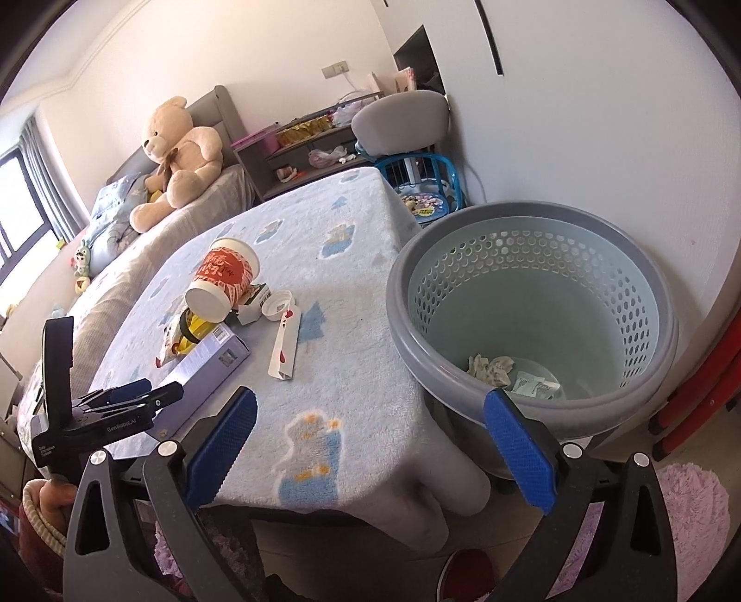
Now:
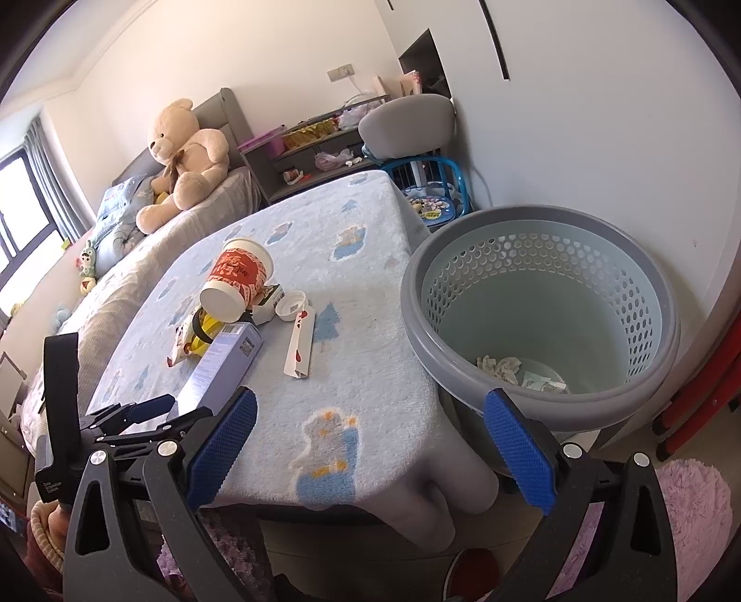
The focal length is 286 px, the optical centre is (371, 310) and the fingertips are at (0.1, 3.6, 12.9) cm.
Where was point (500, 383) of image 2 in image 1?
[490, 385]
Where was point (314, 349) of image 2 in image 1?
[299, 350]
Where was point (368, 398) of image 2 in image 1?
[352, 401]
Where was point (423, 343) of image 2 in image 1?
[407, 345]
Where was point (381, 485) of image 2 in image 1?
[364, 491]
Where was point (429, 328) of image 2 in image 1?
[414, 328]
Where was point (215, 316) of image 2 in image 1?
[202, 316]
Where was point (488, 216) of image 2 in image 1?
[480, 212]
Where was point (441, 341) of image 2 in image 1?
[426, 343]
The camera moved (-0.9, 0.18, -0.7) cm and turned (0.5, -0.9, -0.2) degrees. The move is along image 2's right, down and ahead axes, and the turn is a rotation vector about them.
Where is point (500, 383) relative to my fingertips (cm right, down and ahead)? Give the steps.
Same point in image 1: (490, 385)
Lens distortion: too large to triangulate
Depth ~ 15.0 cm
Right of the camera ~ 7.6 cm
Down from the camera ~ 4.3 cm
Offset = (right, down, depth) - fingertips = (7.6, 4.3, 15.0) - (0.1, 3.6, 12.9) = (7.5, 0.7, 2.1) cm
Would the fingertips close on that exact spot? no
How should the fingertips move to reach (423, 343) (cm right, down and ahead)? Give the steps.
Same point in image 1: (407, 345)
Lens distortion: small
Without the rotation = (407, 345) rotated by (-0.5, 0.9, 0.2) degrees = (411, 348)
Parallax in x = 411 - 423 = -12 px
Pixels from centre = 411 - 371 = 40 px
Depth = (focal length * move right - pixels from centre * move ahead) / parallax = (286 * (-0.9) - 40 * (-0.7)) / (-12) = (-257.4 - (-28)) / (-12) = -229.4 / (-12) = 19.1 cm
Right of the camera ~ 3.6 cm
Down from the camera ~ 2.3 cm
Offset = (right, down, depth) - fingertips = (3.6, 2.3, 19.1) - (0.1, 3.6, 12.9) = (3.5, -1.3, 6.2) cm
Would the fingertips close on that exact spot? no
